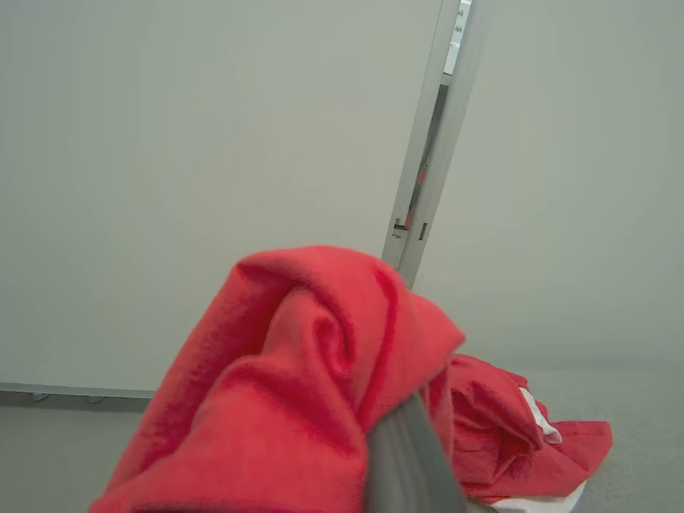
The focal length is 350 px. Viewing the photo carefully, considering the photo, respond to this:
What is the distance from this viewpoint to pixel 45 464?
575 mm

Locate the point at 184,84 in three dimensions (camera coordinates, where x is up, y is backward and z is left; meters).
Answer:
(0.255, -0.504, 0.234)

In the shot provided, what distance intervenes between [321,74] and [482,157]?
32.5cm

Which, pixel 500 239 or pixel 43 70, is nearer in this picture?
pixel 43 70

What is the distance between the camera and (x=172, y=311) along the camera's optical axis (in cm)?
63.5

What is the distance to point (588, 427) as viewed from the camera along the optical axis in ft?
1.126

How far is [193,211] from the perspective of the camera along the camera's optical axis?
1.906 ft

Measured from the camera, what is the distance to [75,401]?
0.713m

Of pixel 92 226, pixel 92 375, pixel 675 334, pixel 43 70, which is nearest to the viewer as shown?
pixel 43 70

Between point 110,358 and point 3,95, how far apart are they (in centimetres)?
46.9

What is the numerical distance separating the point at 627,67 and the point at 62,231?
102.6 cm

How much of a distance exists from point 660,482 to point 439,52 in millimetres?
616

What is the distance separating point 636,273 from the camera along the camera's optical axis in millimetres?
808

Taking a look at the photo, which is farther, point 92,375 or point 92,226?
point 92,375

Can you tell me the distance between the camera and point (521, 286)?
0.764 metres

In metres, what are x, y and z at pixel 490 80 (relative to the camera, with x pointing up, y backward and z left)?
(0.300, -0.596, -0.253)

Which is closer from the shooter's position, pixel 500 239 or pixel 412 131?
pixel 412 131

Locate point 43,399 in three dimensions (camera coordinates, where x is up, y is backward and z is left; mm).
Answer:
(-304, -698, 635)

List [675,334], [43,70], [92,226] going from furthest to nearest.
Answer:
[675,334], [92,226], [43,70]

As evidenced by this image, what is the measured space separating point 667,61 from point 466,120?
405 mm

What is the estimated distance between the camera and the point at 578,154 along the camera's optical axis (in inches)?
26.55

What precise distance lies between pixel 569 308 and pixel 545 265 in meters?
0.145

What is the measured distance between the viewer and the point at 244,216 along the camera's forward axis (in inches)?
23.69
